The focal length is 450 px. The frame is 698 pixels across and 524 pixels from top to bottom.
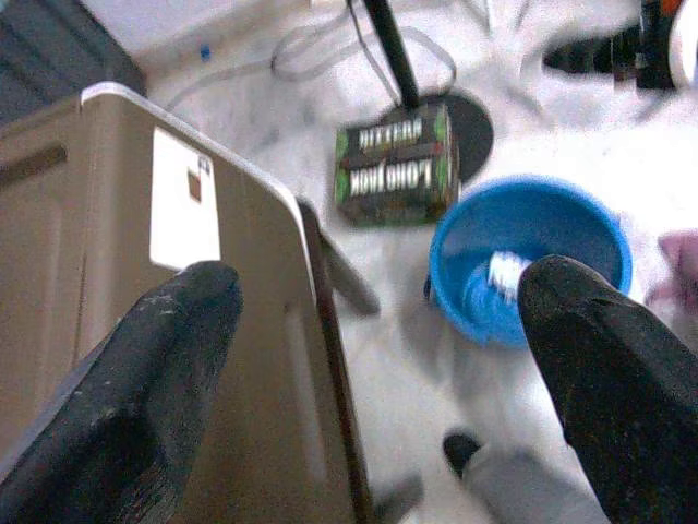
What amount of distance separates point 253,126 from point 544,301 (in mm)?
1135

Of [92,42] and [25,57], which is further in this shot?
[92,42]

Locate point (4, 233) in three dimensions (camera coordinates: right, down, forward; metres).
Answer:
(-0.212, -0.019, 0.270)

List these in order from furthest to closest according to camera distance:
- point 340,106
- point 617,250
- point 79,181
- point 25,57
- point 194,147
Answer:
1. point 340,106
2. point 25,57
3. point 617,250
4. point 194,147
5. point 79,181

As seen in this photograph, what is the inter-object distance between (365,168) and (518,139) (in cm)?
34.7

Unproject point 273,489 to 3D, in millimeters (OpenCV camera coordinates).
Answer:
(-48, 136, 267)

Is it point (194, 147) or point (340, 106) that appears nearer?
point (194, 147)

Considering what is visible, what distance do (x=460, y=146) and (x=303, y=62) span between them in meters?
0.506

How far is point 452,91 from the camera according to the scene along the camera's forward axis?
997mm

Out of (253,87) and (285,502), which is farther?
(253,87)

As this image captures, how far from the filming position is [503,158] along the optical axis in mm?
927

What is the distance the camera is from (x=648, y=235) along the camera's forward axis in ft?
2.657

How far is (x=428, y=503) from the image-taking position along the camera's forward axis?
0.755 m

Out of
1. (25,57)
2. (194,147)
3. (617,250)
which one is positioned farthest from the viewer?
(25,57)

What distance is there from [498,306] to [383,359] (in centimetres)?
23.9

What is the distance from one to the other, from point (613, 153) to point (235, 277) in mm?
974

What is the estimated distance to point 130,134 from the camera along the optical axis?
0.881 feet

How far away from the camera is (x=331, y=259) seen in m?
0.608

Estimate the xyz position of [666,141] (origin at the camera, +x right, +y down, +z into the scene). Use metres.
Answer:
(0.612, -0.238, 0.858)

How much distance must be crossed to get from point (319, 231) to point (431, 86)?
66.9 cm

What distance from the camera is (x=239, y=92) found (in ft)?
3.875

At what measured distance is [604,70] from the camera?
340 millimetres

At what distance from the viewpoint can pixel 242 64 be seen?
3.983 feet
